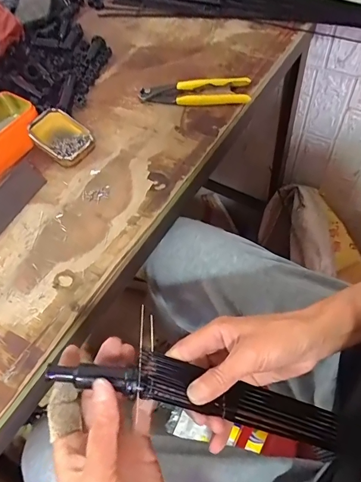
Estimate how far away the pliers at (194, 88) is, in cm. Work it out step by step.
Opposite edges: (139, 99), (248, 94)
Real size across the view ≈ 16.1 cm
Size in the image = √((248 − 139)² + (99 − 94)²) = 109 px
Focal length ≈ 360 px
Distance from the camera = focal length × real size ÷ size in the image = 360 × 16.1 ÷ 109 = 53.2 cm
